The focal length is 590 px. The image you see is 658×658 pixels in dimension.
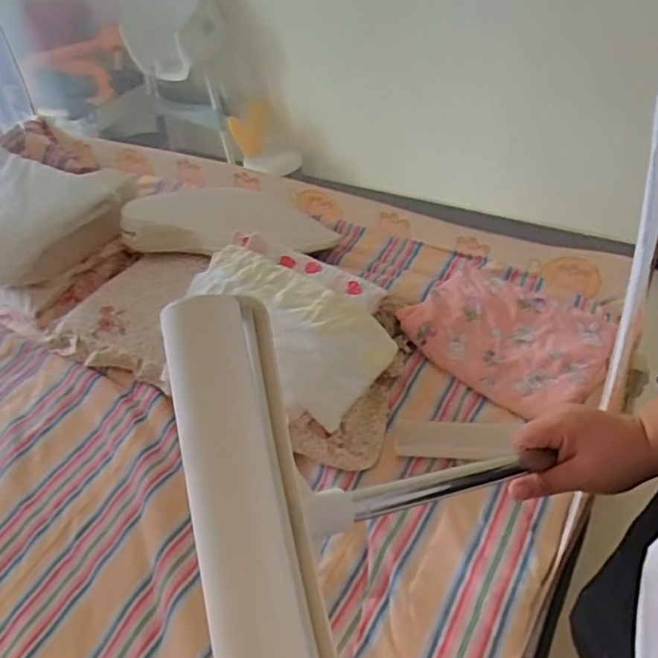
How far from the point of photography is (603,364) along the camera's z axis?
3.471 feet

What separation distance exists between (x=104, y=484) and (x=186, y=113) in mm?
2002

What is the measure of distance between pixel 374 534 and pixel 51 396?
696 millimetres

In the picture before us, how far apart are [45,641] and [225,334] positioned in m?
0.754

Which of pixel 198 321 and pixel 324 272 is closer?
pixel 198 321

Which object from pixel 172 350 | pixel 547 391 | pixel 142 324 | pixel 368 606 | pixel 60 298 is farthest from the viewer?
pixel 60 298

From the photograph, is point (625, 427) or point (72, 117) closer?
point (625, 427)

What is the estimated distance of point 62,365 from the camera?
3.958ft

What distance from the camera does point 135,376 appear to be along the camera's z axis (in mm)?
1146

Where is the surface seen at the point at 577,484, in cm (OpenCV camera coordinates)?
(19.5, 12.2, 45.9)

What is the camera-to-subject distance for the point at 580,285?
1.291 meters

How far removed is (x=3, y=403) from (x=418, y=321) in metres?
0.834

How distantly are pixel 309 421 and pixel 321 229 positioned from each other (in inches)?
25.20

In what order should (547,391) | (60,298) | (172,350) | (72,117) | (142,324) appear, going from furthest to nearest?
1. (72,117)
2. (60,298)
3. (142,324)
4. (547,391)
5. (172,350)

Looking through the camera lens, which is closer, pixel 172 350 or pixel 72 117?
pixel 172 350

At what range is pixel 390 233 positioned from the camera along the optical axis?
143.8 cm

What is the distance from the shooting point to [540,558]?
2.740ft

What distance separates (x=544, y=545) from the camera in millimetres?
851

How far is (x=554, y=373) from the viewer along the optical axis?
104.4 centimetres

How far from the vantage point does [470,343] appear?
1121 millimetres

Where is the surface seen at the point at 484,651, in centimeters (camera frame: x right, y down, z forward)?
(20.0, 41.4, 75.2)

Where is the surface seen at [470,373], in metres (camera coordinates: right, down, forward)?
(0.263, 0.082, 1.088)

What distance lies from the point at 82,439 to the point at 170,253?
1.392ft
